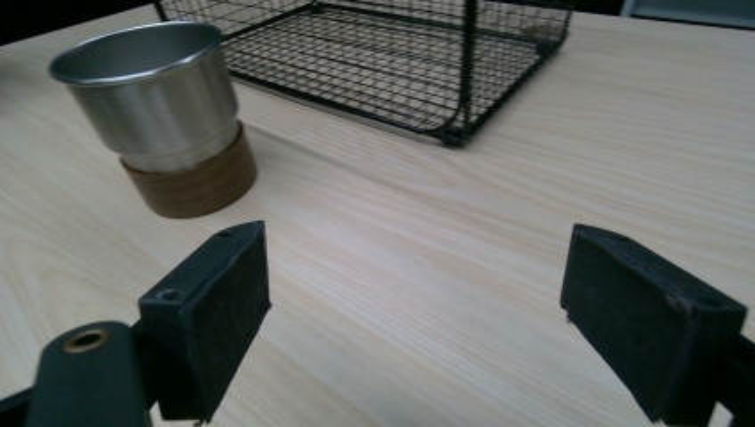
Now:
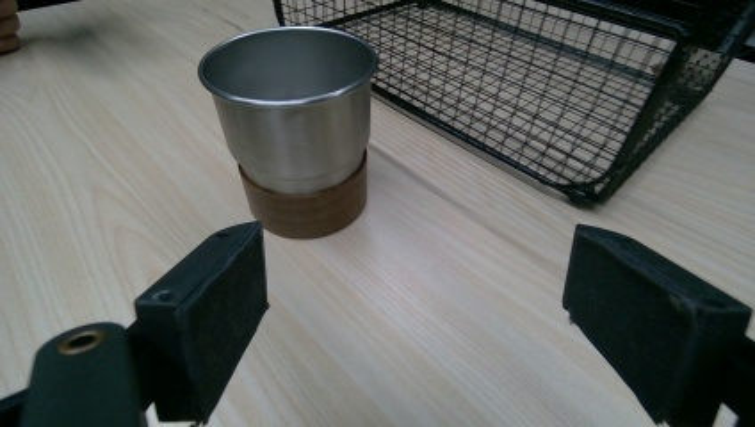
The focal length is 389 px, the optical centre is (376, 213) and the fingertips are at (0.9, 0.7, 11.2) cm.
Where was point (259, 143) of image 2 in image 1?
[127, 125]
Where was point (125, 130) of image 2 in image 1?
[20, 159]
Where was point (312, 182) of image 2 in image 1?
[188, 155]
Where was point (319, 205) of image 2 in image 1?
[201, 179]
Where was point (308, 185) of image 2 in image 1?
[187, 160]
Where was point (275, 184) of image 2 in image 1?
[152, 164]
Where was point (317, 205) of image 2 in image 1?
[199, 179]
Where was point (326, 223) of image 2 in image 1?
[214, 196]
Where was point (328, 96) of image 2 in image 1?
[177, 64]
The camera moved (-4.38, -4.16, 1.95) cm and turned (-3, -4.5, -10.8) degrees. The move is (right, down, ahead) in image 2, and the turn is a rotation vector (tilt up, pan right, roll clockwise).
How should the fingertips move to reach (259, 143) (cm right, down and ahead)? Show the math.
Match in image 1: (127, 125)
Lens distortion: small
Without the rotation = (127, 125) rotated by (3, 4.5, 10.8) degrees = (186, 66)
Disparity in y = 66 - 143 = -77 px
Pixels from centre = 66 - 213 = -147 px
Depth = (focal length × move down - pixels from centre × move ahead) / disparity = (389 × (-4.16) - (-147) × 1.95) / (-77) = (-1618.24 - (-286.65)) / (-77) = -1331.59 / (-77) = 17.3 cm
Right of the camera = (x - centre x) × depth / focal length = (259 - 376) × 17.3 / 389 = -5.2 cm
Down from the camera = (y - centre y) × depth / focal length = (143 - 213) × 17.3 / 389 = -3.1 cm
From the fingertips = (right, down, depth) - fingertips = (-5.2, -3.1, 17.3) - (0.9, 0.7, 11.2) = (-6.1, -3.8, 6.1) cm
Is that point where the fingertips would close? no
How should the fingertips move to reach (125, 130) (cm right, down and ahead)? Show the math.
Match in image 1: (20, 159)
Lens distortion: small
Without the rotation = (20, 159) rotated by (3, 4.5, 10.8) degrees = (85, 82)
Disparity in y = 82 - 130 = -48 px
Pixels from centre = 82 - 213 = -131 px
Depth = (focal length × move down - pixels from centre × move ahead) / disparity = (389 × (-4.16) - (-131) × 1.95) / (-48) = (-1618.24 - (-255.45)) / (-48) = -1362.79 / (-48) = 28.4 cm
Right of the camera ≈ -18.6 cm
Down from the camera ≈ -6.1 cm
From the fingertips = (right, down, depth) - fingertips = (-18.6, -6.1, 28.4) - (0.9, 0.7, 11.2) = (-19.5, -6.8, 17.2) cm
Is that point where the fingertips would close? no
